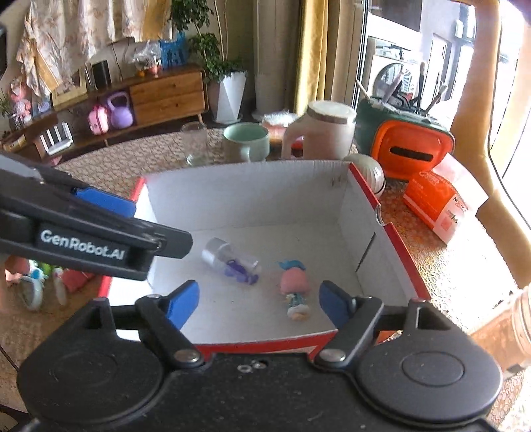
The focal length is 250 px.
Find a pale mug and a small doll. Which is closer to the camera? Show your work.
Pale mug: at (236, 144), depth ≈ 40.2 cm
Small doll: at (294, 281), depth ≈ 27.0 cm
Depths: 27.0 < 40.2
Answer: small doll
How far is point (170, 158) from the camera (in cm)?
51.1
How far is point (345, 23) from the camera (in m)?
1.065
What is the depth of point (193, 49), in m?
1.390
